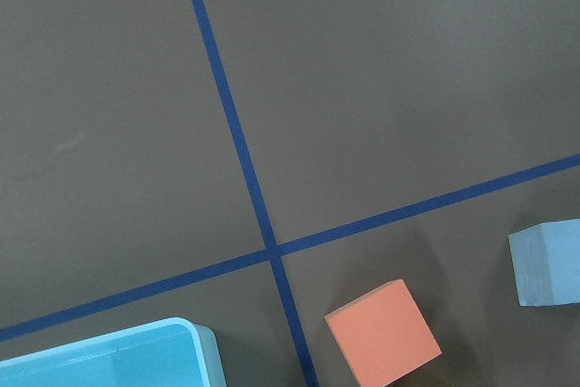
To turn away from the orange cube at pixel (x=385, y=337), should the wrist camera pan right or left? Left.
Suppose a sheet of paper hides the photo's left half. Would most of the orange cube at pixel (x=385, y=337) be hidden? No.
